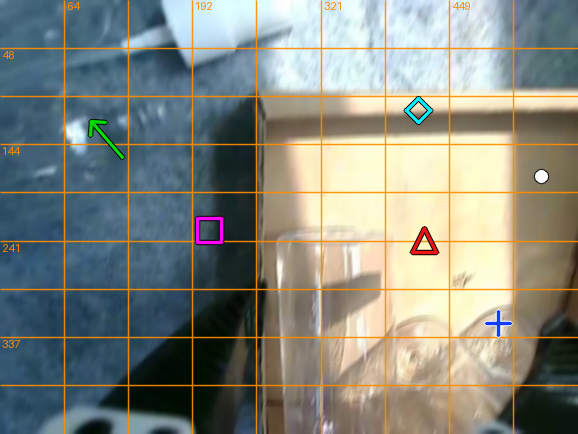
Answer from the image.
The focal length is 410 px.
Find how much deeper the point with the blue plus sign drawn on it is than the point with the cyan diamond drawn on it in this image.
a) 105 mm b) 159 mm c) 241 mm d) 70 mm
d) 70 mm
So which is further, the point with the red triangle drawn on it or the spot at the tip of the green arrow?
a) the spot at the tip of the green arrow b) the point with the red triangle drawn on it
b) the point with the red triangle drawn on it
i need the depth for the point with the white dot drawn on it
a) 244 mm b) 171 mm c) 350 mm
b) 171 mm
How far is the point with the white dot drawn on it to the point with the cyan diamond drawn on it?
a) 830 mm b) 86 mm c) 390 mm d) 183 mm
b) 86 mm
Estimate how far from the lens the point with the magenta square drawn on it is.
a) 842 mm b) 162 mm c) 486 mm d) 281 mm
b) 162 mm
